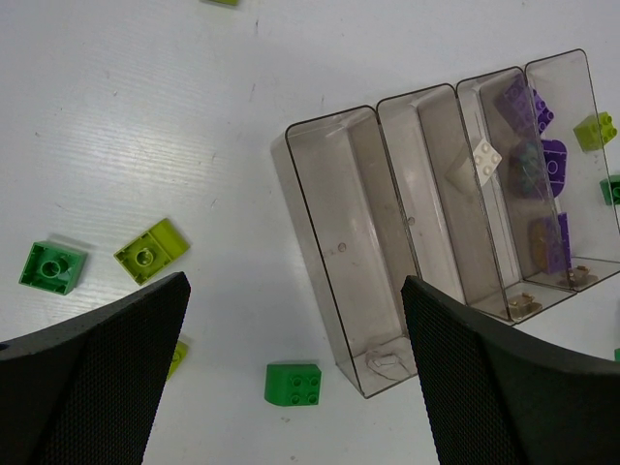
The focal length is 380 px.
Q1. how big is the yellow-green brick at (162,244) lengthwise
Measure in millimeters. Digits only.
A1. 49

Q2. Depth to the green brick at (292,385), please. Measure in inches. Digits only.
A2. 13.1

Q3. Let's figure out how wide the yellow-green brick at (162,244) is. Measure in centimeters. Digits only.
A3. 3.2

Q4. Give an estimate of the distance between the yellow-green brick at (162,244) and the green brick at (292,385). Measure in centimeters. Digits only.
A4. 16.4

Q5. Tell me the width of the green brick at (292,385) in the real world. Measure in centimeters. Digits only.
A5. 4.9

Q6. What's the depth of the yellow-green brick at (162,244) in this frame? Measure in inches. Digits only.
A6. 11.8

